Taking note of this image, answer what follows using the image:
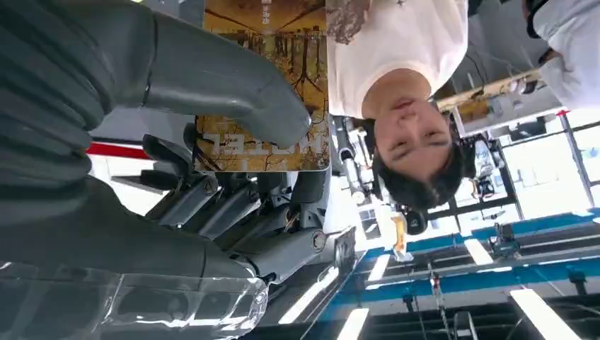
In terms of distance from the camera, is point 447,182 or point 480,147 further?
point 480,147

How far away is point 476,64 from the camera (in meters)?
2.25

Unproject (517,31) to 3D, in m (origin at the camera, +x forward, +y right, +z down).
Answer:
(2.127, 1.525, -0.988)

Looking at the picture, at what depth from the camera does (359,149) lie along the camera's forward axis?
6.890 feet

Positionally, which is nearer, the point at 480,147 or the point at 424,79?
the point at 424,79

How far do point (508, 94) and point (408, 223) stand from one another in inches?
54.35

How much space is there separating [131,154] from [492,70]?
237.9cm

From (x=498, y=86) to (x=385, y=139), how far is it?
2029 millimetres

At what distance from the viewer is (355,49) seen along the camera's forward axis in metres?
0.72

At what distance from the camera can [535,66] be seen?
205.3 centimetres

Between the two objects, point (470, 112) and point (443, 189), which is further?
point (470, 112)

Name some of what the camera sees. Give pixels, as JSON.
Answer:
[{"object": "yellow-brown printed card", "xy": [303, 76]}]

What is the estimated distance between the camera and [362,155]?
209.7 cm

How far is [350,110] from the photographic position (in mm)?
783

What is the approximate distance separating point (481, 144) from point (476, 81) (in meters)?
1.68

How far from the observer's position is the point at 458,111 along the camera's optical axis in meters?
2.56

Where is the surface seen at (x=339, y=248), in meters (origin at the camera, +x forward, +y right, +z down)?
(5.127, 0.661, 1.283)

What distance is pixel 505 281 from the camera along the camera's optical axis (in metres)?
3.34
